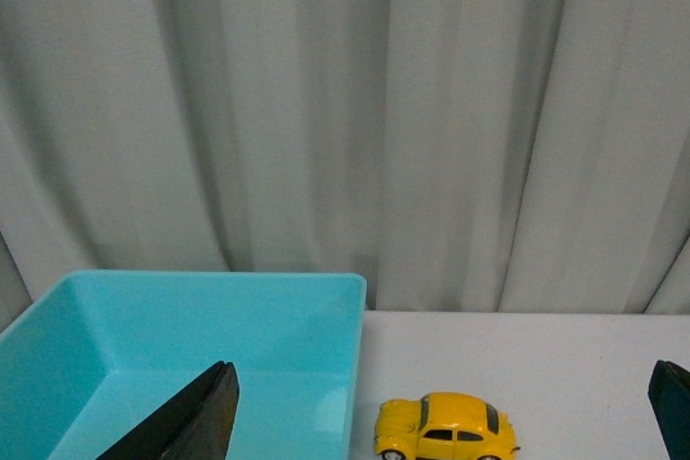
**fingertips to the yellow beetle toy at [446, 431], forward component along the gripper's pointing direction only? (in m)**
0.177

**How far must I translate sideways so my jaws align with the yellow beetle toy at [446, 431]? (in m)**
right 0.031

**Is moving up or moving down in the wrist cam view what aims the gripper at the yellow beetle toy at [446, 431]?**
down

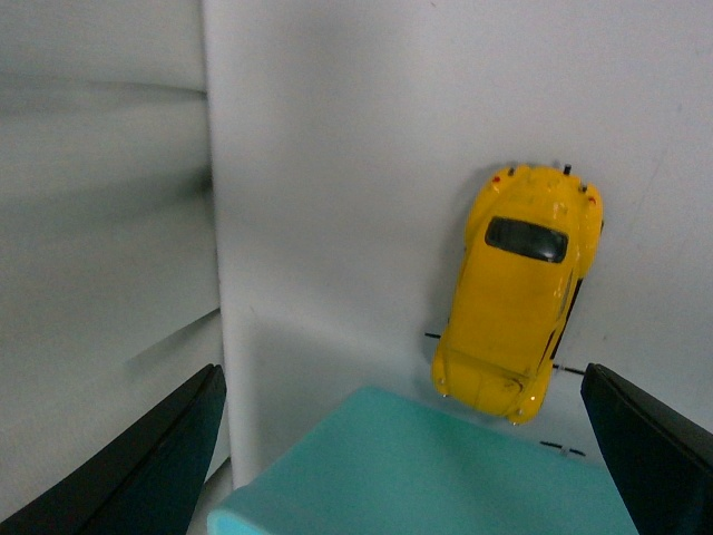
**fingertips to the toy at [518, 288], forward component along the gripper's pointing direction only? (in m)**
0.053

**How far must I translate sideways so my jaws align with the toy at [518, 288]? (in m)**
right 0.047

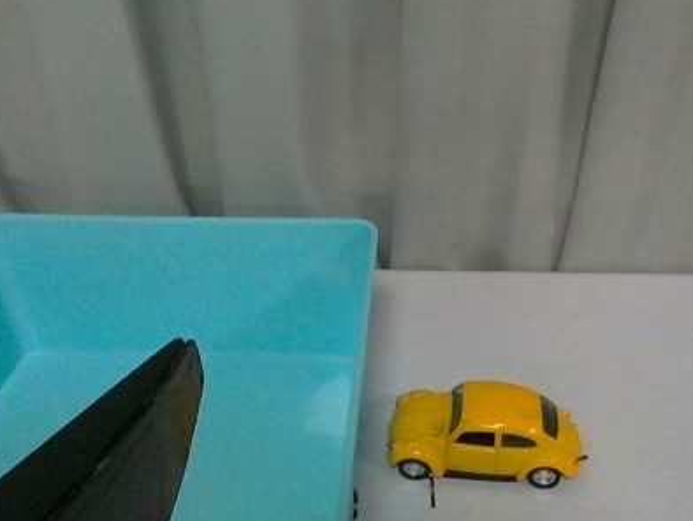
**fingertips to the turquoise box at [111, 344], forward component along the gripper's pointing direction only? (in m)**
0.269

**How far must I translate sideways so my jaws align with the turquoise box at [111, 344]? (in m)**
left 0.202

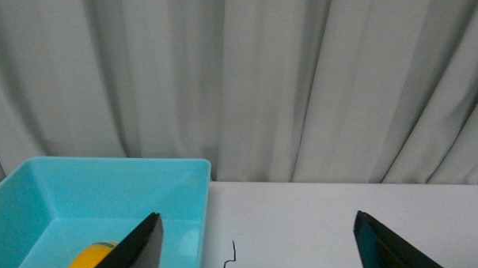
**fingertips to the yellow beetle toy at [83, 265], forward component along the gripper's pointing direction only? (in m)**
0.153

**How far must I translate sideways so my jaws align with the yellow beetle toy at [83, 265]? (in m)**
left 0.161

